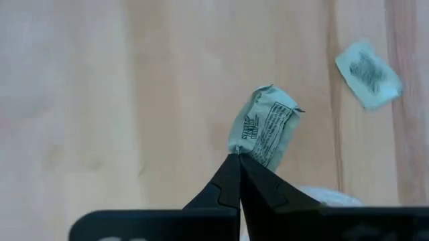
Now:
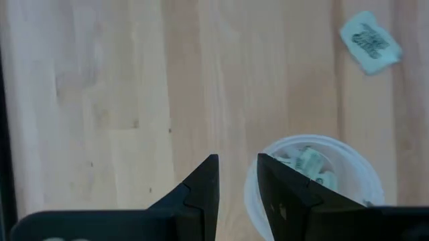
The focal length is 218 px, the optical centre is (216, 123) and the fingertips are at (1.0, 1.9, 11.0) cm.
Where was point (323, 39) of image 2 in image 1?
[318, 69]
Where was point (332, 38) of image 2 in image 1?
[328, 67]
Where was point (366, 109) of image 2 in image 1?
[367, 148]
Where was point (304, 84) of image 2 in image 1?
[298, 119]
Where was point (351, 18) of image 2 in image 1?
[348, 47]
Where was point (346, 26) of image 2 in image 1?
[342, 55]
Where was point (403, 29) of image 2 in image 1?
[402, 60]
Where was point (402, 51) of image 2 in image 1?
[402, 85]
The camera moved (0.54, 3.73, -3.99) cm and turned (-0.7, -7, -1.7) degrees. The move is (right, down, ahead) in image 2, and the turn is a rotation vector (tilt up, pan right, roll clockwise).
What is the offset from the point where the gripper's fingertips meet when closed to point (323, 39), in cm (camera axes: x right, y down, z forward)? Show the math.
Match in image 1: (318, 69)
Lens distortion: small
Corrected for the turn = (318, 69) rotated by (0.7, 7, 1.7) degrees = (355, 66)
Disparity in x = 355 - 323 = 32 px
Pixels from centre = 355 - 216 = 139 px
Depth = (focal length × move right - pixels from centre × move ahead) / disparity = (218 × 0.54 - 139 × (-3.99)) / 32 = (117.72 - (-554.61)) / 32 = 672.33 / 32 = 21.0 cm
Right of the camera = (x - centre x) × depth / focal length = (323 - 216) × 21.0 / 218 = 10.3 cm
Down from the camera = (y - centre y) × depth / focal length = (39 - 123) × 21.0 / 218 = -8.1 cm
Offset = (right, down, depth) - fingertips = (10.3, -8.1, 21.0) - (1.0, 1.9, 11.0) = (9.3, -10.0, 10.0) cm
Between the fingers? no
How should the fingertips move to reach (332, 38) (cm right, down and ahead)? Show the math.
Match in image 1: (328, 67)
Lens distortion: small
Corrected for the turn = (328, 67) rotated by (0.7, 7, 1.7) degrees = (366, 64)
Disparity in x = 366 - 332 = 34 px
Pixels from centre = 366 - 216 = 150 px
Depth = (focal length × move right - pixels from centre × move ahead) / disparity = (218 × 0.54 - 150 × (-3.99)) / 34 = (117.72 - (-598.5)) / 34 = 716.22 / 34 = 21.1 cm
Right of the camera ≈ 11.4 cm
Down from the camera ≈ -8.3 cm
Offset = (right, down, depth) - fingertips = (11.4, -8.3, 21.1) - (1.0, 1.9, 11.0) = (10.4, -10.2, 10.1) cm
Between the fingers? no
